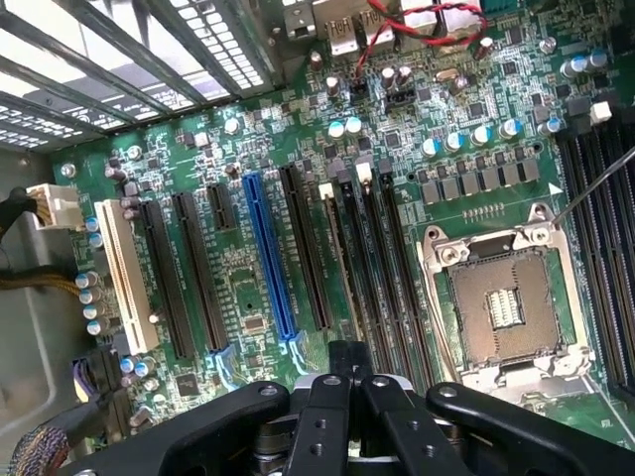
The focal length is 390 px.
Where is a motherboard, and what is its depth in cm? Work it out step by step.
Location: (375, 205)
Edge pixels: (85, 225), (610, 224)
Apparent size = sqrt((610 - 85)^2 + (225 - 224)^2) = 525 px
True size ≈ 28.1 cm
Distance = focal length * true size / apparent size = 390 * 28.1 / 525 = 20.9 cm
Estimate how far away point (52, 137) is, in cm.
20.5
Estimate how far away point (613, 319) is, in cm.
20.3
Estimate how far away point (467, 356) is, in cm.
20.9
